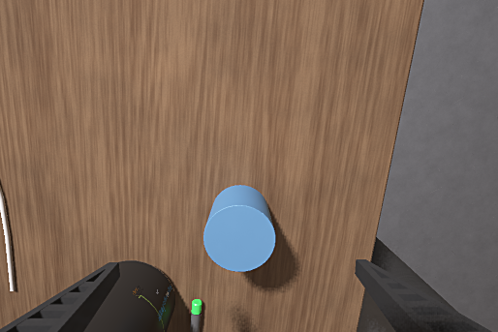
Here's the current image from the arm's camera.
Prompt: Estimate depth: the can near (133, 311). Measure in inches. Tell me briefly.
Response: Maybe 7.3 in.

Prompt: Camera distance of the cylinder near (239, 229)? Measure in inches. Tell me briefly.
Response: About 6.9 in from the camera.

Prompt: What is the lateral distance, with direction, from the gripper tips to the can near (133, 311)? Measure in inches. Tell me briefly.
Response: Roughly 2.8 in to the left.

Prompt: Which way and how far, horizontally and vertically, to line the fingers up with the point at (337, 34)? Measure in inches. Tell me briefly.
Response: Move the gripper 2.9 in to the right and 4.9 in up.

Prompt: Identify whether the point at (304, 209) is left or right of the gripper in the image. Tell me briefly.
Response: It's right for the point at (304, 209).

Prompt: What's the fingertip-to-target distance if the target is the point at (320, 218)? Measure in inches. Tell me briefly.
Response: The fingertips are 4.9 in from the point at (320, 218).

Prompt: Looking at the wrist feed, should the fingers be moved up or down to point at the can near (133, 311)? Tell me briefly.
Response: Looks like down.

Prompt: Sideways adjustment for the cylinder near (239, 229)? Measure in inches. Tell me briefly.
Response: Looks like 0.1 in to the right.

